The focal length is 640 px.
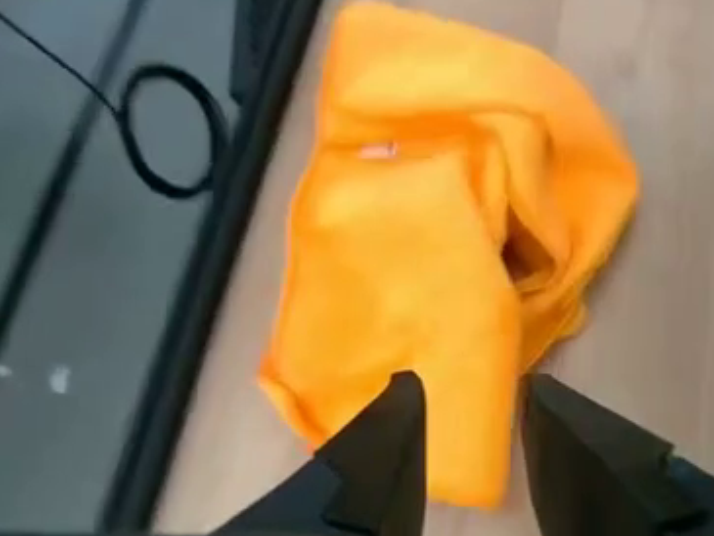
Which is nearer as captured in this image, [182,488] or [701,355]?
[701,355]

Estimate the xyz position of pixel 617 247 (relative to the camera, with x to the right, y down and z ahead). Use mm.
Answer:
(128, -10, 300)

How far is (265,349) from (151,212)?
1.360 m

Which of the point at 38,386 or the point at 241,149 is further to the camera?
the point at 38,386

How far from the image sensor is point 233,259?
0.376 meters

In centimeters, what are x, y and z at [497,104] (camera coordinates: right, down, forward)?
(6.6, -7.6, 29.6)

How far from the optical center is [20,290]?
1.661 metres

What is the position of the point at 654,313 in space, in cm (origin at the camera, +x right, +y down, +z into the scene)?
(13.9, 2.1, 28.3)

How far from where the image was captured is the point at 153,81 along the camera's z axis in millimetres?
1792

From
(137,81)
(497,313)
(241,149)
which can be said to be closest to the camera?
(497,313)

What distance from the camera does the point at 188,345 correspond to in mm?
349

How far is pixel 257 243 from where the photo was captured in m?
0.375

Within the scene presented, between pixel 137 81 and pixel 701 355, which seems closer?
pixel 701 355

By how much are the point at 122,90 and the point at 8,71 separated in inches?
17.52

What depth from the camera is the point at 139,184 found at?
5.457 feet

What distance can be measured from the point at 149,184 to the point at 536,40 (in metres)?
1.431

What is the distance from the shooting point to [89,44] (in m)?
1.929

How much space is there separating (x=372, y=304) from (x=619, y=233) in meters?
0.121

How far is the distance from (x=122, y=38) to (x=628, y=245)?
1885mm

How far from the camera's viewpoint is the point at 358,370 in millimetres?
302

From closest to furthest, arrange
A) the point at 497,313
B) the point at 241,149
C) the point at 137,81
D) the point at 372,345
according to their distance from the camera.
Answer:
the point at 497,313, the point at 372,345, the point at 241,149, the point at 137,81

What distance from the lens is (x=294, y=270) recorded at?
1.032 feet

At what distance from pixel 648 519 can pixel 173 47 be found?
6.340ft
